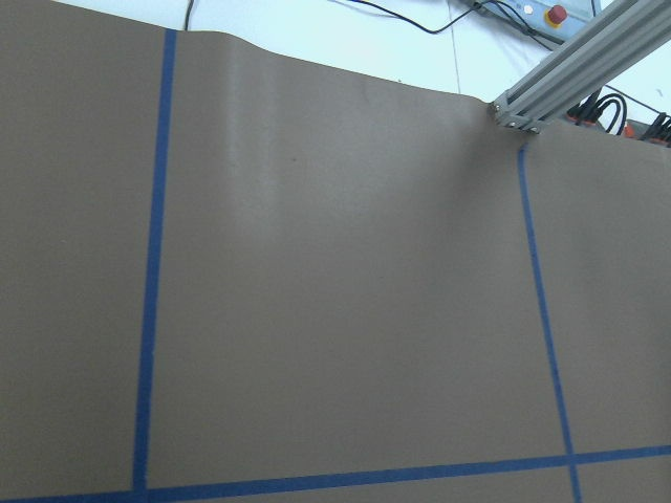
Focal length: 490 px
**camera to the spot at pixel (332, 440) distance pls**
404 millimeters

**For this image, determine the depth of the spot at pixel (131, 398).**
360 millimeters

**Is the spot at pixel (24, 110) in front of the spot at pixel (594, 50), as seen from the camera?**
Yep

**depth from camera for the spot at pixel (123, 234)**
390 millimeters

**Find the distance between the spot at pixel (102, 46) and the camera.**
427 millimeters

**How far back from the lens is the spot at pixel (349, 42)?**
671 millimeters

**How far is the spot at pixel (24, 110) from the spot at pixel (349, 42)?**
427 millimeters

